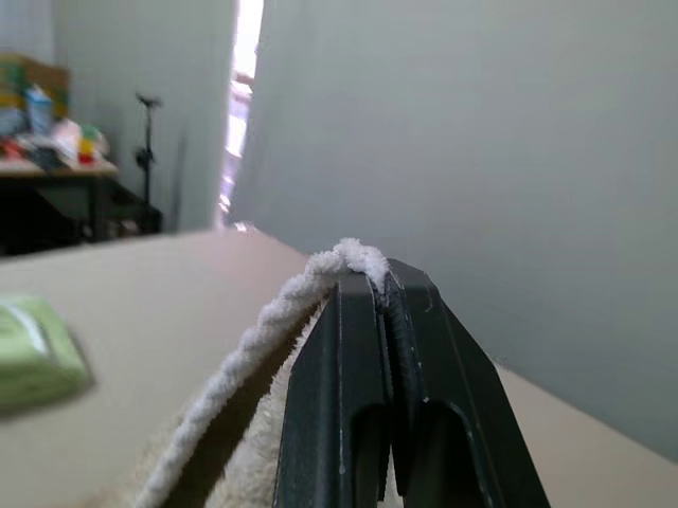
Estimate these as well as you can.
the spot at pixel (317, 341) distance from viewpoint	7.1 cm
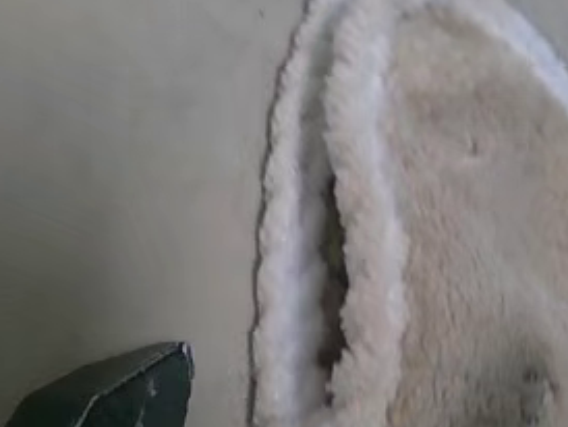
the spot at pixel (533, 334) distance from viewpoint	13.5 cm
